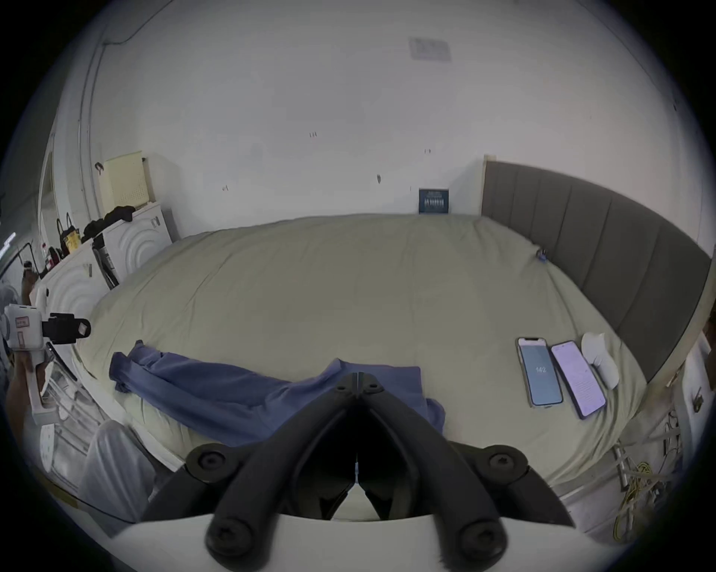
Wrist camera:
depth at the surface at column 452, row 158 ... 0.964 m
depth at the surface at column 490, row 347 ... 0.326 m
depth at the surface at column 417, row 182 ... 1.065 m
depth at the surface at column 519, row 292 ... 0.425 m
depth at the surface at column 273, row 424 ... 0.222 m
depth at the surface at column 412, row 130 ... 0.904 m
